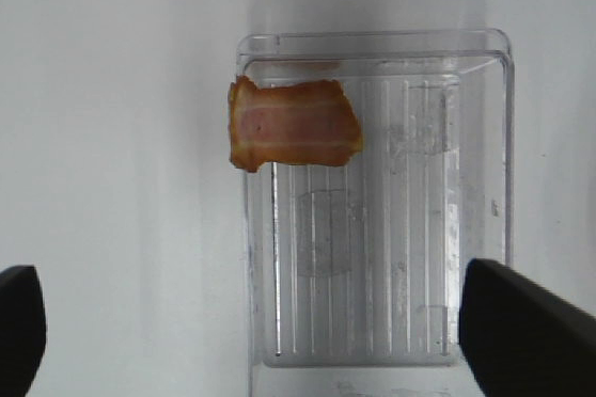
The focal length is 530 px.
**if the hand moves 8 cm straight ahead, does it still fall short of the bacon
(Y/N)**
Y

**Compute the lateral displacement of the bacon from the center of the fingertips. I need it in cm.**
right: 3.2 cm

